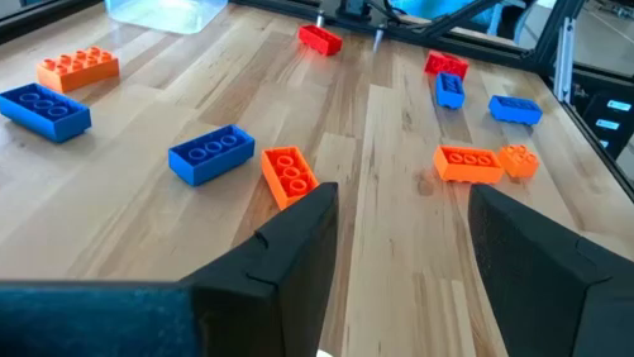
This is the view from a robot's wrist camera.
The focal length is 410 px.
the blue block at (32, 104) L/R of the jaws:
left
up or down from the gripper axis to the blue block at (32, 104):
down
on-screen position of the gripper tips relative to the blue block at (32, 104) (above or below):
below
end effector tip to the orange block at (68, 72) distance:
42.7 cm
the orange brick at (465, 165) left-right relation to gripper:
right
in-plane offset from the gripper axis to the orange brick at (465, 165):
8.2 cm to the right, then 11.9 cm down
